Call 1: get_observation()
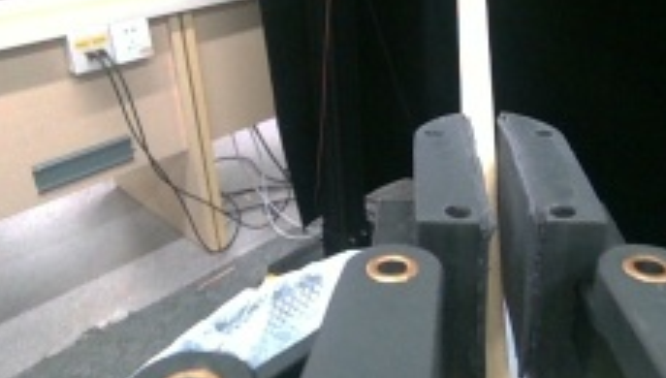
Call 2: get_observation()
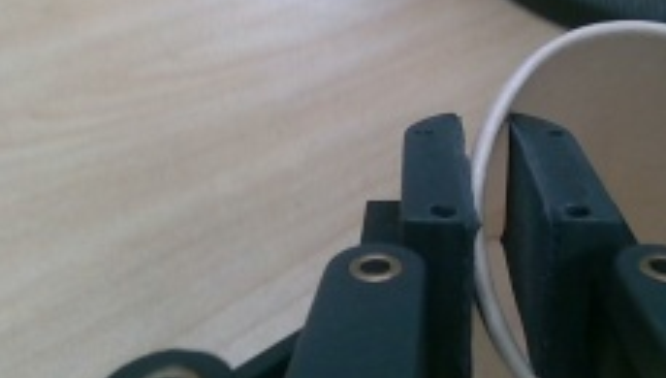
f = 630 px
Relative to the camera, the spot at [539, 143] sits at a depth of 0.1 metres.
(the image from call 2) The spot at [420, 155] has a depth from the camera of 0.1 metres.
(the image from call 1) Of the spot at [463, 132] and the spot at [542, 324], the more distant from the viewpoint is the spot at [463, 132].
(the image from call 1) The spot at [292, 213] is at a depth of 1.9 metres.
